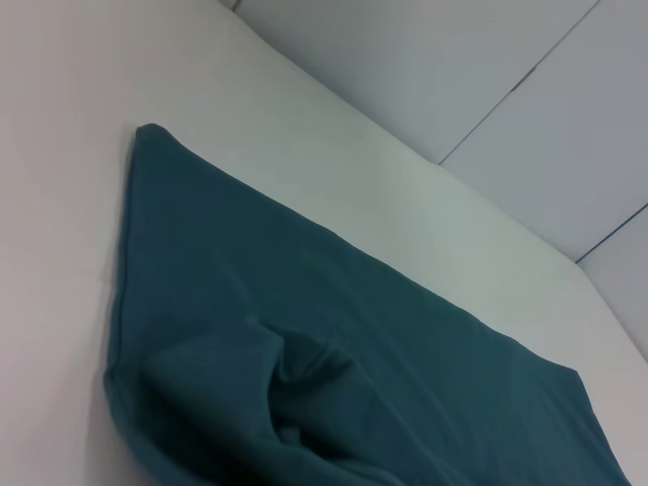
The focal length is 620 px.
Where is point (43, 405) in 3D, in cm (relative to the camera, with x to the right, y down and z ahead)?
(-10.9, 6.3, 24.8)

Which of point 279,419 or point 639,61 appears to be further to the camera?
point 639,61

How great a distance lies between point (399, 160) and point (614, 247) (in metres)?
0.515

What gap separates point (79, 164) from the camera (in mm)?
375

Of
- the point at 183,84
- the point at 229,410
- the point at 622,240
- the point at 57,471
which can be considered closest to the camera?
the point at 57,471

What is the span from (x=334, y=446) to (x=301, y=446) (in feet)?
0.090

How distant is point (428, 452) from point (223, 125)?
32.4cm

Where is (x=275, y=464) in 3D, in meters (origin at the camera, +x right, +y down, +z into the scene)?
(-0.020, 0.105, 0.300)

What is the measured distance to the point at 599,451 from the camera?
0.584 m

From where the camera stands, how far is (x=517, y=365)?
2.000 ft

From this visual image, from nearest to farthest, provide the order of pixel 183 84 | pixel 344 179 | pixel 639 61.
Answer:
pixel 183 84
pixel 344 179
pixel 639 61

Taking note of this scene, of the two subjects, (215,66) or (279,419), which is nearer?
(279,419)

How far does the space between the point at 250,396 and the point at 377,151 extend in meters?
0.546

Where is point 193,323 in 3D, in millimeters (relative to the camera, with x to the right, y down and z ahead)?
(-67, 42, 339)

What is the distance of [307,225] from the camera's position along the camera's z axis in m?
0.516

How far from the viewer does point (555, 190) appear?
3.470 feet

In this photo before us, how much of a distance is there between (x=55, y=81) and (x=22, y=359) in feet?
0.775

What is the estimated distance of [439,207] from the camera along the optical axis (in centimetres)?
83.0

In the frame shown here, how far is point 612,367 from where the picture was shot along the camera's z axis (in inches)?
33.00

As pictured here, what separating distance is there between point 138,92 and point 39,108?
11.2 centimetres

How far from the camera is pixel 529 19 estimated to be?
86.6cm

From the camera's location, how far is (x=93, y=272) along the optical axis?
31.8 centimetres

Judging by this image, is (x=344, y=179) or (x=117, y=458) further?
(x=344, y=179)
